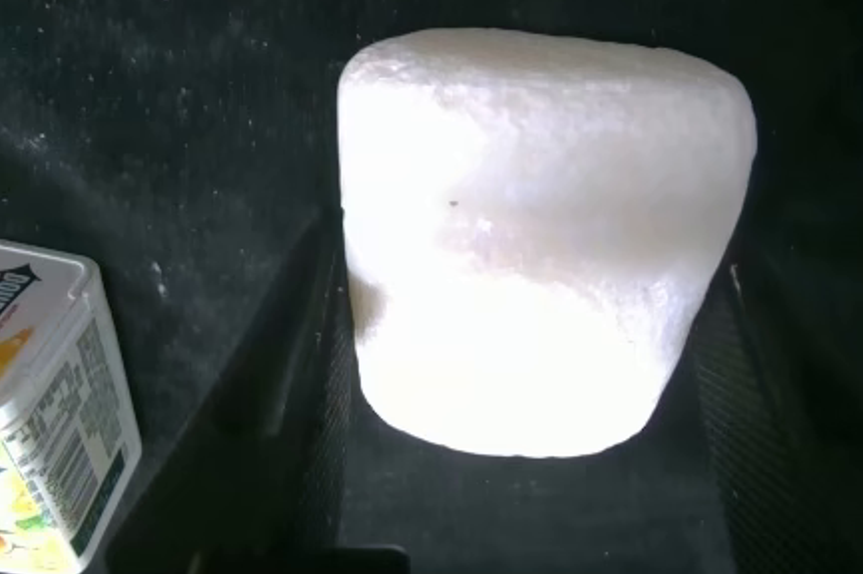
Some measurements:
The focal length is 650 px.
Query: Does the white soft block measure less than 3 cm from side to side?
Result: no
